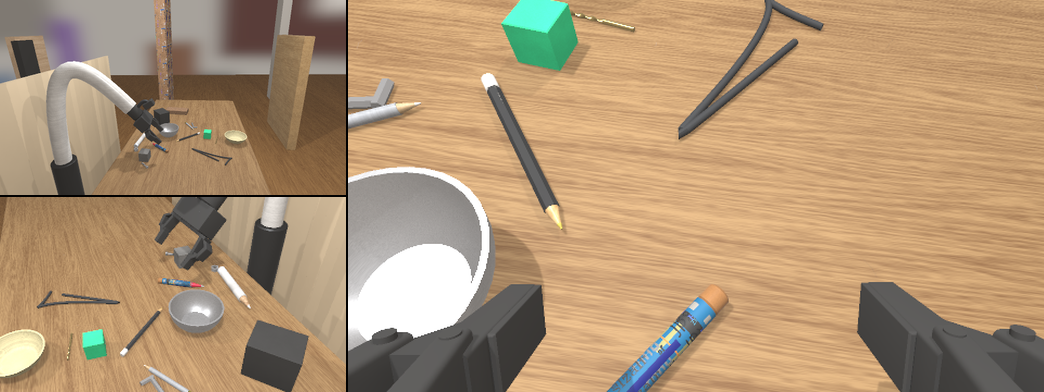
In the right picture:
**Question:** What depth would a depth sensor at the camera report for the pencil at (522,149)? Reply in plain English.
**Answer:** Roughly 228 millimeters.

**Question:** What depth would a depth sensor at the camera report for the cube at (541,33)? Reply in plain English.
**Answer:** Roughly 248 millimeters.

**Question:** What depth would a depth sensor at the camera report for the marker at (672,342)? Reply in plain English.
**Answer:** Roughly 172 millimeters.

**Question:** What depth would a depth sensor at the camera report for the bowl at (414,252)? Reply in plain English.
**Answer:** Roughly 197 millimeters.

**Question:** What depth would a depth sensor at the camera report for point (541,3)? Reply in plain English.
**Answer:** Roughly 260 millimeters.

